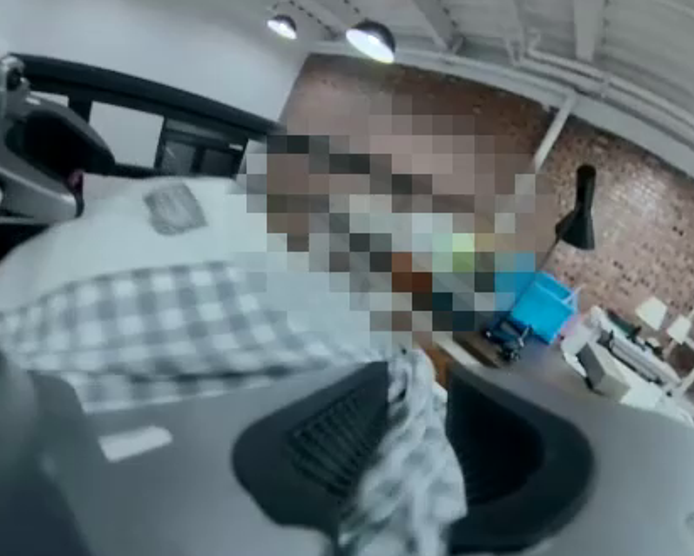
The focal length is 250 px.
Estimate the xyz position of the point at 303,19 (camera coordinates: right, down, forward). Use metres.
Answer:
(-1.331, -5.402, 3.991)

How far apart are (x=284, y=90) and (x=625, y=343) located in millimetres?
7194

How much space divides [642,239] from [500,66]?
241.0 centimetres

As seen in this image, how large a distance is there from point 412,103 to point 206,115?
3.33 metres

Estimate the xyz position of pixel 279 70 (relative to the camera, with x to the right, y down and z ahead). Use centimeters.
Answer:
(-178.2, -451.6, 473.6)

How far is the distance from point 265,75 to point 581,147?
6109 millimetres

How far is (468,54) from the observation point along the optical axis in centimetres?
232.7

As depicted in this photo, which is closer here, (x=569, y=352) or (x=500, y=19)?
(x=569, y=352)

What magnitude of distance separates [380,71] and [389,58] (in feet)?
5.92

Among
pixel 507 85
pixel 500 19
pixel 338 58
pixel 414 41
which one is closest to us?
pixel 500 19

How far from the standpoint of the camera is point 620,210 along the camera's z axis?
1428mm

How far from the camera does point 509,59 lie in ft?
6.44

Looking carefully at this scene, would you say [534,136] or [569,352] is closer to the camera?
[569,352]

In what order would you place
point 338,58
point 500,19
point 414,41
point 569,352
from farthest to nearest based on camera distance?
point 338,58 → point 414,41 → point 500,19 → point 569,352

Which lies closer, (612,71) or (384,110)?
(612,71)

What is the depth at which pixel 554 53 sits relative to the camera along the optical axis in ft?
4.76

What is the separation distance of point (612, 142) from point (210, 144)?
6924 mm

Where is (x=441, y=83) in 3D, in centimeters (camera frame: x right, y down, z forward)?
(113.4, -257.8, 262.7)

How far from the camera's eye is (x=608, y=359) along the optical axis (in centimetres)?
56.1

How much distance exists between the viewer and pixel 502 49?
199.4 centimetres

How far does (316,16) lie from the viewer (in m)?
3.82

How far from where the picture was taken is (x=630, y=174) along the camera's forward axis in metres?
1.29

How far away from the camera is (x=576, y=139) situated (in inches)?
63.48
